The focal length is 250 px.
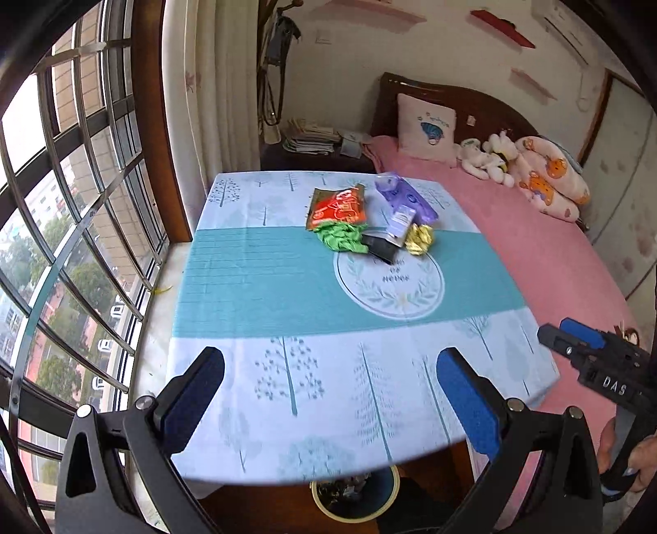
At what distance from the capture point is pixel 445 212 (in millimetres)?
596

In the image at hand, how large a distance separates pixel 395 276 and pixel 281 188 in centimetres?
33.8

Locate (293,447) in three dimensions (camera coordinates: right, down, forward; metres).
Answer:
(-0.039, 0.192, 0.237)

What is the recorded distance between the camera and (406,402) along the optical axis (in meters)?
0.286

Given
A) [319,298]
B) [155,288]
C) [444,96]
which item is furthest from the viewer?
[444,96]

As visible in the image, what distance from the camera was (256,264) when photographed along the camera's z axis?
40.5 cm

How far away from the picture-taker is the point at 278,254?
1.395 feet

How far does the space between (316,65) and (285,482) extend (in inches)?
63.78

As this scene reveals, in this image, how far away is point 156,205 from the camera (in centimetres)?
71.2

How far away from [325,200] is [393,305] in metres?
0.281

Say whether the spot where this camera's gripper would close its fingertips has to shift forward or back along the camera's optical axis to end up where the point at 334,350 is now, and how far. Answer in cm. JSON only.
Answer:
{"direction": "forward", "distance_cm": 19.5}

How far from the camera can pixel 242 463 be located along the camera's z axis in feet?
0.704

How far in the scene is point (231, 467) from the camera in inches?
8.25

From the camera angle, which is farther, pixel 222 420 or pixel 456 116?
pixel 456 116

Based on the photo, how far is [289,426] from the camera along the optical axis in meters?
0.254

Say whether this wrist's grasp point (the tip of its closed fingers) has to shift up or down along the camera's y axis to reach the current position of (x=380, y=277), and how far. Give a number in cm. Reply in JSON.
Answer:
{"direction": "up", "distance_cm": 3.5}

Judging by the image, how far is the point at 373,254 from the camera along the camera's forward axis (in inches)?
17.26

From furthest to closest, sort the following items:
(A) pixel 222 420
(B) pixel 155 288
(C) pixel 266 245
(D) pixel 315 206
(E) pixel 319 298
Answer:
(B) pixel 155 288 > (D) pixel 315 206 > (C) pixel 266 245 > (E) pixel 319 298 > (A) pixel 222 420

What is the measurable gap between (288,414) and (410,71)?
5.566ft

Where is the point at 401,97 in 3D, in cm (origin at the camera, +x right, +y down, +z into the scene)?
(40.6, -99.4, 108.4)

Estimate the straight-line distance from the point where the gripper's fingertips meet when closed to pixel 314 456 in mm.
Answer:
197

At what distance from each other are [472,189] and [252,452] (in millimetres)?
1331

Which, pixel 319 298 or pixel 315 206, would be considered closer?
pixel 319 298

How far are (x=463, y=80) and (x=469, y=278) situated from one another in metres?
1.551

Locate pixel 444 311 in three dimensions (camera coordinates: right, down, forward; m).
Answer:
(0.193, 0.057, 0.387)

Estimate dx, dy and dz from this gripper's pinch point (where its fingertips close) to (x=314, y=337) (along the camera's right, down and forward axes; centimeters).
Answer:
(-1.8, 4.5, 20.5)

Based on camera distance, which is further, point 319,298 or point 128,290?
point 128,290
